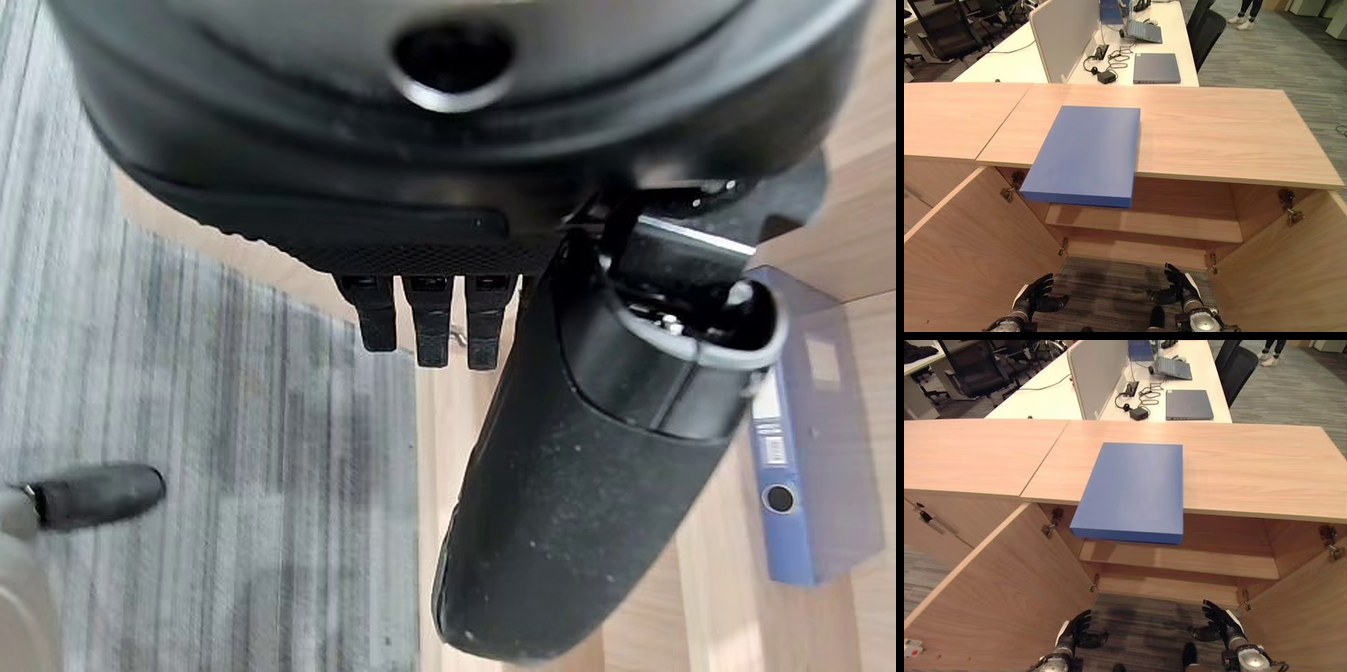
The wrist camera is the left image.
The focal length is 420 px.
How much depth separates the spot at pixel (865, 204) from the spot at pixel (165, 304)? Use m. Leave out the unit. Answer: 0.273
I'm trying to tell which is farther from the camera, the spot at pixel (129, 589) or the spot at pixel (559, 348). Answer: spot at pixel (129, 589)
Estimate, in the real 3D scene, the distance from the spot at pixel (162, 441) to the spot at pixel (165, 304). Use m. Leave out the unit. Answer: 0.183
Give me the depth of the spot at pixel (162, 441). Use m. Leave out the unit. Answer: 0.549
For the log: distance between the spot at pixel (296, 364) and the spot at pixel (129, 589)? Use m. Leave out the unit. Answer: 0.335
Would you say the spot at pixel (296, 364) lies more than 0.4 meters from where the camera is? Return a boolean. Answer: true
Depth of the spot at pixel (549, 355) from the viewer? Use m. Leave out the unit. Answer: 0.062
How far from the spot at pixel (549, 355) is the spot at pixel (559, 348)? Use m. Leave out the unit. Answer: 0.002
